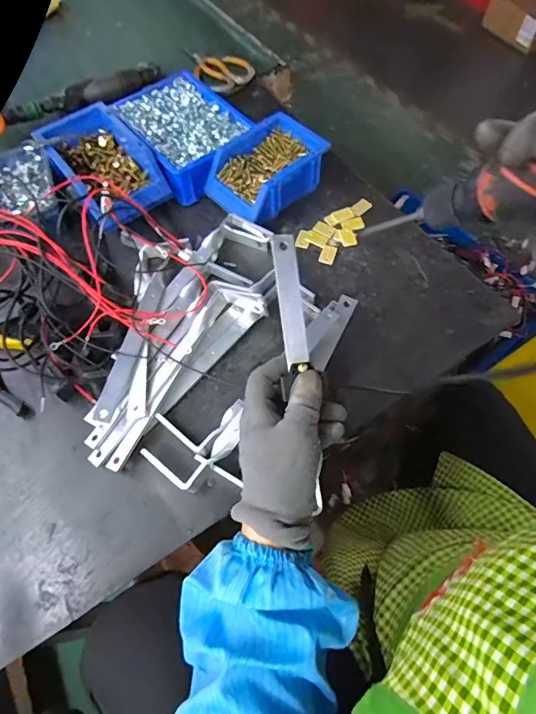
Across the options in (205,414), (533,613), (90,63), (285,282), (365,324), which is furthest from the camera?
(90,63)

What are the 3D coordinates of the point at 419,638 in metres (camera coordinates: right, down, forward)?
(0.096, 0.178, 0.263)

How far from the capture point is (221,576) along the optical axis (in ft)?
0.930

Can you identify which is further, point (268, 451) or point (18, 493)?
point (18, 493)

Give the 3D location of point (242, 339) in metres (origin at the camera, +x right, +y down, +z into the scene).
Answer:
(-0.031, -0.022, 0.516)

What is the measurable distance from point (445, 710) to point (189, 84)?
2.576ft

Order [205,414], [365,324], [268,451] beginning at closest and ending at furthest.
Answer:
1. [268,451]
2. [205,414]
3. [365,324]

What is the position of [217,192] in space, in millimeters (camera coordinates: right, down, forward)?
(-72, -236, 595)

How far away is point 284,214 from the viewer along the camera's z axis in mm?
604

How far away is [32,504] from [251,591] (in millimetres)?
280

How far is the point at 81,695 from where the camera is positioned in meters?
0.994

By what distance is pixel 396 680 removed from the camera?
245 mm

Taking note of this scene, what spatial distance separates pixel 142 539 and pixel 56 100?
702 mm

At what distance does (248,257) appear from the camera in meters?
0.581

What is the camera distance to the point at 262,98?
0.752 meters

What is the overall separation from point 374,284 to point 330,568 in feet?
1.304

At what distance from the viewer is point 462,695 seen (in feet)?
0.657

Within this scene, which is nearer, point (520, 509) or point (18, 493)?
point (18, 493)

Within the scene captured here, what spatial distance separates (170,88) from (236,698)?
30.29 inches

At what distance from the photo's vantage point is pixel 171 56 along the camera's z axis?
2.636ft

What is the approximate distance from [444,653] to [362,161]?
1981 mm

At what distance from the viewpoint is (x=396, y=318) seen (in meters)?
0.525

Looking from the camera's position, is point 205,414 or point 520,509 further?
point 520,509
